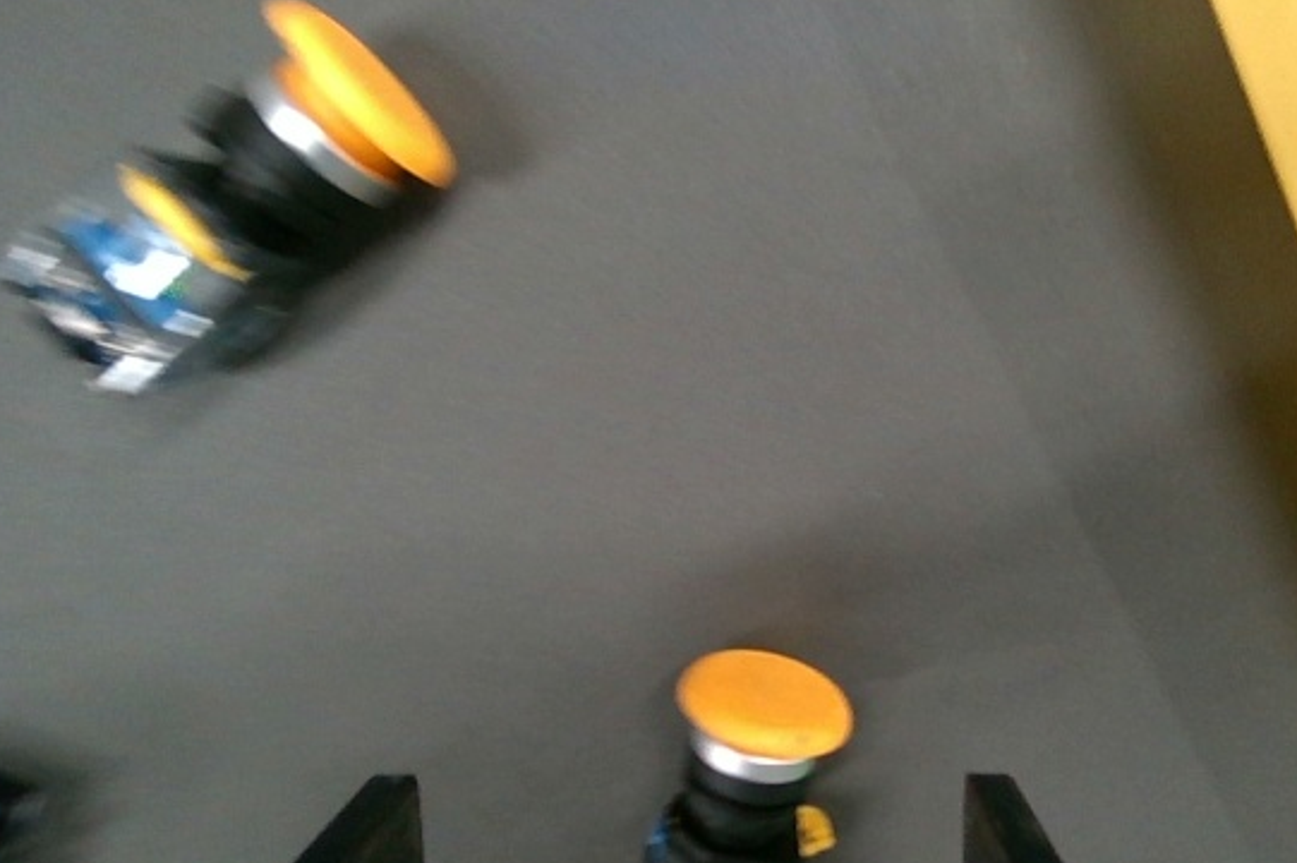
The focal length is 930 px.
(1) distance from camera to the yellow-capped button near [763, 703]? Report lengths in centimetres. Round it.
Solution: 21 centimetres or so.
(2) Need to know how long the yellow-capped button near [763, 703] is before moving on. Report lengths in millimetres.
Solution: 40 millimetres, roughly.
